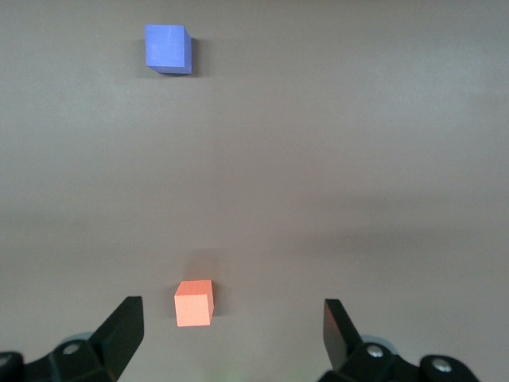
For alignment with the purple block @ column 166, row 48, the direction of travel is left.
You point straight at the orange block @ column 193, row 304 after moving 4.0 in to the left and 7.5 in down.
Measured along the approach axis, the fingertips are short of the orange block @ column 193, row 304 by 14.9 in.
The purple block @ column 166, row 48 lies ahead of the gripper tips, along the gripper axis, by 13.5 in.
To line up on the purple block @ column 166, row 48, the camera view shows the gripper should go up.
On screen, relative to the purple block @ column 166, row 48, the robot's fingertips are lower.
